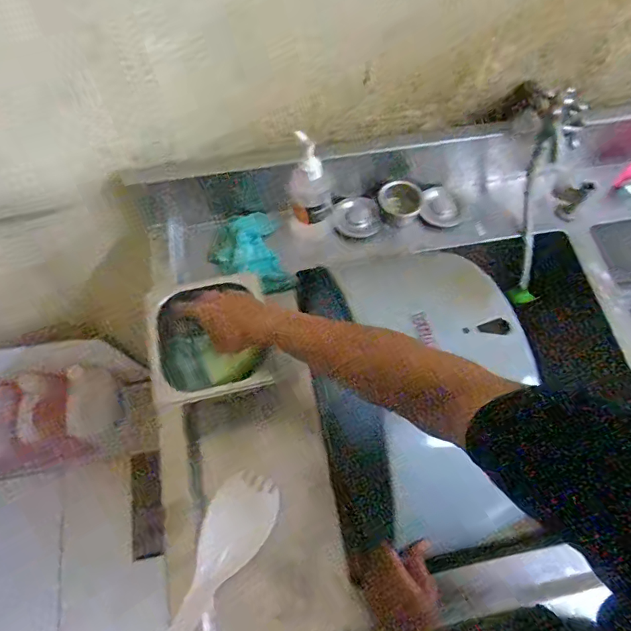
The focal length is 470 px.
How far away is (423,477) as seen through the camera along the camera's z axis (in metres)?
0.55

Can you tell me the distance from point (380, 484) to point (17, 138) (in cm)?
93.4

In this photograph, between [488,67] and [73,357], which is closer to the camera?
[488,67]

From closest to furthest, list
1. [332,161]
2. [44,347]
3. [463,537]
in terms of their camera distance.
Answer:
[463,537] → [332,161] → [44,347]

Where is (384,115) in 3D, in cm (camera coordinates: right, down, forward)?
(11.2, -31.9, 78.2)

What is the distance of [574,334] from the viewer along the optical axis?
2.568ft

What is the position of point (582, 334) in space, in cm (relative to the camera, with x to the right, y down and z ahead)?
(44.9, 3.3, 77.0)

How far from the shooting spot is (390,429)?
567 mm

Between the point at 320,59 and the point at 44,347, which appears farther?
the point at 44,347

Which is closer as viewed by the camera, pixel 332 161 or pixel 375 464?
pixel 375 464

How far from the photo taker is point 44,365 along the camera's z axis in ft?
4.31

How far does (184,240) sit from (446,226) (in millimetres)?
464

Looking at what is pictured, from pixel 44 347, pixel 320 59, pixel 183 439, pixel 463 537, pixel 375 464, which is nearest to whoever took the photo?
pixel 463 537

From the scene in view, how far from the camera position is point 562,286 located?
80.3 centimetres

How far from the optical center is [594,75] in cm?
86.6

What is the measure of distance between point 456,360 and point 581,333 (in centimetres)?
49.3

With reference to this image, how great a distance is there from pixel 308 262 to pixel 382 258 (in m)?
0.14

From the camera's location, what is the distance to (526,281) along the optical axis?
2.752 feet

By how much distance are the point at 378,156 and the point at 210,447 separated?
547mm

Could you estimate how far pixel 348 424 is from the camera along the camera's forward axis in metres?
0.60

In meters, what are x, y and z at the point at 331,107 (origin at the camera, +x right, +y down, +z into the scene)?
(0.027, -0.326, 0.772)

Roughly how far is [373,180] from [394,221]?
0.255ft

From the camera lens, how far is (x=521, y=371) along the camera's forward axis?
57.5cm
